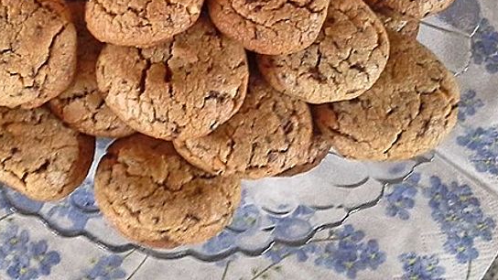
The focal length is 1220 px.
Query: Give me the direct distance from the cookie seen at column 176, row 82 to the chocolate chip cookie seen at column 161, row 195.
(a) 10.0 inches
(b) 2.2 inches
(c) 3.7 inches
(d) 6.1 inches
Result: (b)
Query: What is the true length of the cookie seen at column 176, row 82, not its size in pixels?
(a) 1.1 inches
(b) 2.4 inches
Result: (b)
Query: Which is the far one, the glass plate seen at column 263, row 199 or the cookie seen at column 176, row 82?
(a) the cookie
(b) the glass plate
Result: (b)
